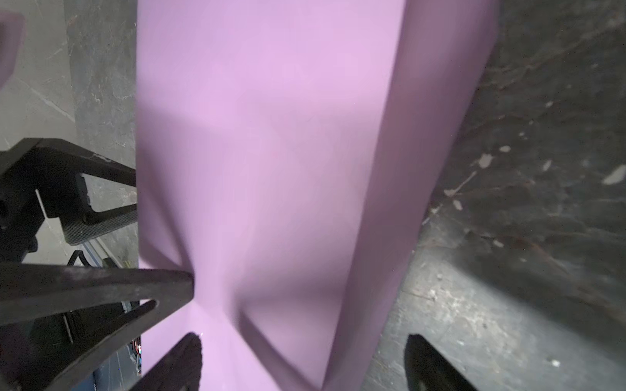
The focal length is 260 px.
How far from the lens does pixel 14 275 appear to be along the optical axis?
0.273 feet

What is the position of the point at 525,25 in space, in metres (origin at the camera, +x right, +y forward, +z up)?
(0.077, 0.097, 0.058)

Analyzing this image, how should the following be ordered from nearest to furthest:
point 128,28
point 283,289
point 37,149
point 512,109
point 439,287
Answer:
point 283,289, point 512,109, point 439,287, point 37,149, point 128,28

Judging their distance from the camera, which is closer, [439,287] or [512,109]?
[512,109]

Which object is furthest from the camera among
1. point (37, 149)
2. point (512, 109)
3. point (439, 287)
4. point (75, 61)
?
point (75, 61)

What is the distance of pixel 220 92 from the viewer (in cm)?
7.7

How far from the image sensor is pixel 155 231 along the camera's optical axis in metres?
0.133

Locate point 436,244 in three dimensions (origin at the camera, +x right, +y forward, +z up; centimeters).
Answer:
(5.9, 12.5, -2.2)

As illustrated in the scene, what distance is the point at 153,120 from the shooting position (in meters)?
0.108

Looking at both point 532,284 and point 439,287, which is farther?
point 439,287

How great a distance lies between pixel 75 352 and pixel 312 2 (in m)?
0.145

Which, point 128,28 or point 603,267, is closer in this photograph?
point 603,267

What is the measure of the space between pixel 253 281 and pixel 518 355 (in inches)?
4.60

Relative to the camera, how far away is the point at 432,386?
2.94 inches

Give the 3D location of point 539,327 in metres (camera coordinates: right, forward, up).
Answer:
(0.091, 0.107, -0.050)

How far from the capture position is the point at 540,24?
9.5cm

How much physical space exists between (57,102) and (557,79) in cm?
71.6

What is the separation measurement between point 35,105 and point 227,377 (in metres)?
0.644

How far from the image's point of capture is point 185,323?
130 mm

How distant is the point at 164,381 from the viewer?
0.069m

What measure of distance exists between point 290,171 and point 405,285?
0.102 m

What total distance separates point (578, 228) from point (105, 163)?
9.70 inches

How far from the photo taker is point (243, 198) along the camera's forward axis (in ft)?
0.266
